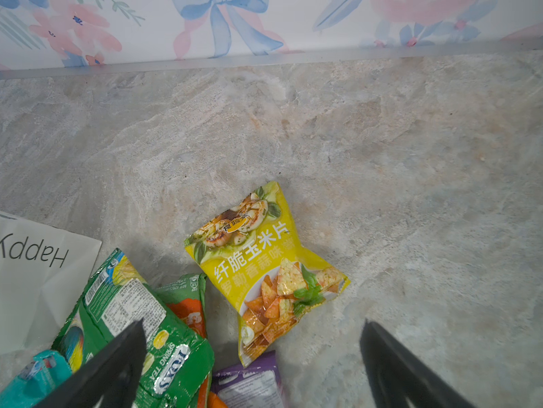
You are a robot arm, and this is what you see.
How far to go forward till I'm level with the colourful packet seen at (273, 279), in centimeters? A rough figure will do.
10
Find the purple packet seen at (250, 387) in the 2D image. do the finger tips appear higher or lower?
higher
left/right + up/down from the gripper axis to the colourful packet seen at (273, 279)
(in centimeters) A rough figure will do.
right 2 / down 7
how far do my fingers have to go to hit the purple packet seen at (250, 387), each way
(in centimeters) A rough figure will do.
left 0 / down 15 / forward 6
